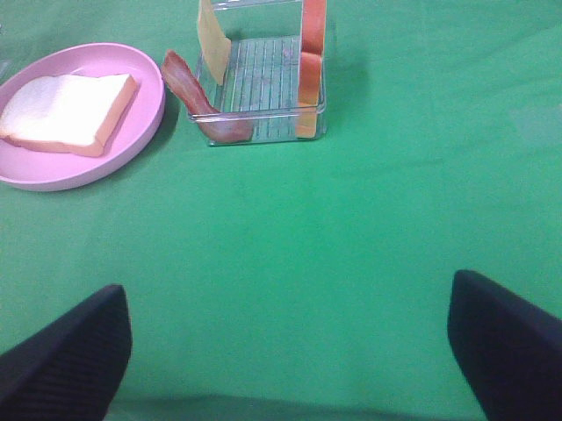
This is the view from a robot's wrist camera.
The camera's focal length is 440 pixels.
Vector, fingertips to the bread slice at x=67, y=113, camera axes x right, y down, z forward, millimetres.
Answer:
[-215, -113, 326]
